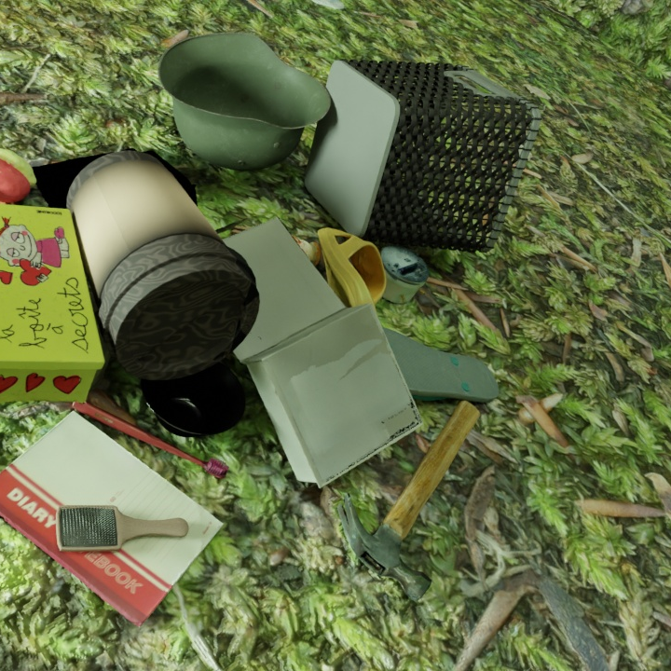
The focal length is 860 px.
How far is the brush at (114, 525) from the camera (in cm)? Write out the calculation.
Edges: (56, 527), (188, 527)
Real size across the line of sight ~ 13.3 cm
Size in the image = 188 - 56 = 132 px
Distance = focal length * real size / size in the image = 860 * 13.3 / 132 = 86.7 cm
